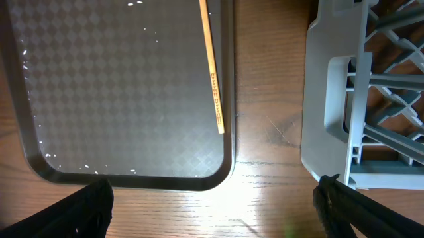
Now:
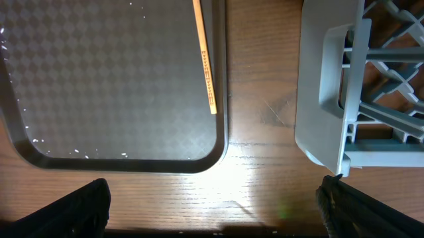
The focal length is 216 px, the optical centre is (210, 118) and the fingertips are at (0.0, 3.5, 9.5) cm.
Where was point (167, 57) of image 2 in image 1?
[178, 79]
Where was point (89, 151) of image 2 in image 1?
[98, 166]
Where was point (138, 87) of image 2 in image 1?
[149, 106]
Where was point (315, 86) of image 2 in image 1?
[320, 109]
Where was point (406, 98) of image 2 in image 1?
[410, 121]
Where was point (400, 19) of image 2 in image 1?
[401, 47]
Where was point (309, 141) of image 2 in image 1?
[315, 161]
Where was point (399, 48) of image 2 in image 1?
[401, 75]
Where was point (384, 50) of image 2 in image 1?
[387, 76]
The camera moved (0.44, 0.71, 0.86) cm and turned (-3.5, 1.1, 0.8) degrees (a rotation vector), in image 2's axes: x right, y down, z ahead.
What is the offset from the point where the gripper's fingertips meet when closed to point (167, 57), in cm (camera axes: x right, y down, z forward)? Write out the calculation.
Match in image 1: (178, 79)
Lens distortion: small
With the camera's turn undone = (178, 79) rotated by (3.5, -1.1, -0.8) degrees = (173, 66)
Disparity in y = 66 − 57 = 9 px, too small to triangulate
Depth ≈ 24.8 cm
Right of the camera = (x − centre x) × depth / focal length = (167 − 210) × 24.8 / 216 = -4.9 cm
Down from the camera = (y − centre y) × depth / focal length = (57 − 118) × 24.8 / 216 = -7.0 cm
Offset = (right, down, depth) − fingertips = (-4.9, -7.0, 24.8) − (0.0, 3.5, 9.5) = (-4.9, -10.5, 15.3) cm
Between the fingers? no
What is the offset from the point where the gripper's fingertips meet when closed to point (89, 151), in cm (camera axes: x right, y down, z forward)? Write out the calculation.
Match in image 1: (98, 166)
Lens distortion: small
With the camera's turn undone = (98, 166) rotated by (3.5, -1.1, -0.8) degrees = (95, 154)
Disparity in x = 95 − 89 = 6 px, too small to triangulate
Depth ≈ 29.8 cm
Right of the camera ≈ -16.9 cm
Down from the camera ≈ 4.6 cm
Offset = (right, down, depth) − fingertips = (-16.9, 4.6, 29.8) − (0.0, 3.5, 9.5) = (-16.9, 1.1, 20.3) cm
Between the fingers? no
